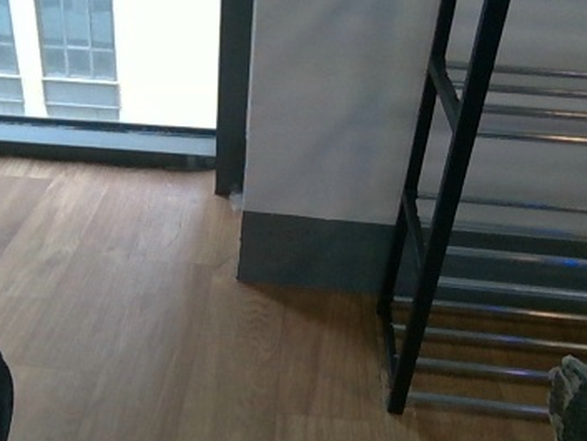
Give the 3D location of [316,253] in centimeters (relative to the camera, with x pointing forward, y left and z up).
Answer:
(90.2, -2.9, -4.5)

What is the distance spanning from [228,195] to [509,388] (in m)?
0.584

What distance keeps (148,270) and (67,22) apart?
59.5 cm

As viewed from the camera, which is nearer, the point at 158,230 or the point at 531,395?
the point at 531,395

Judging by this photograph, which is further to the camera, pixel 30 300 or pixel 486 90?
pixel 30 300

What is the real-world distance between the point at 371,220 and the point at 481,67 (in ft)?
1.204

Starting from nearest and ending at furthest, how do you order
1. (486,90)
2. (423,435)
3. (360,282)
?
1. (486,90)
2. (423,435)
3. (360,282)

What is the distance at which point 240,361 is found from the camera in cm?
79.8

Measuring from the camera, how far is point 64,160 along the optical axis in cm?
126.8

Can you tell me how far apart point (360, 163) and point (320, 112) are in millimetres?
84

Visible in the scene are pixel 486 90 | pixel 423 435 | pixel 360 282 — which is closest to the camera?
pixel 486 90

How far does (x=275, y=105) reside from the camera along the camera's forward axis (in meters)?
0.783

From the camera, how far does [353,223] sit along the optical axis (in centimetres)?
87.2

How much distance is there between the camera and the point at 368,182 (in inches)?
32.79

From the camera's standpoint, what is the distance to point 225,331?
84.0 centimetres

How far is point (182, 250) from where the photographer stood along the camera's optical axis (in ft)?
3.296

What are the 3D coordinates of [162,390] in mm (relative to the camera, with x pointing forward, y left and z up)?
(749, 151, -196)

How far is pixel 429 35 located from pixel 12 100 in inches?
37.55

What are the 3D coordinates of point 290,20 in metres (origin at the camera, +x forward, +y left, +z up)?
(0.719, 0.005, 0.214)

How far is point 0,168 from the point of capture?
122.1cm

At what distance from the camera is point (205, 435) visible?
2.300 feet

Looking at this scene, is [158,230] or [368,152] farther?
[158,230]

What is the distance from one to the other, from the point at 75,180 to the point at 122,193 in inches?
4.25
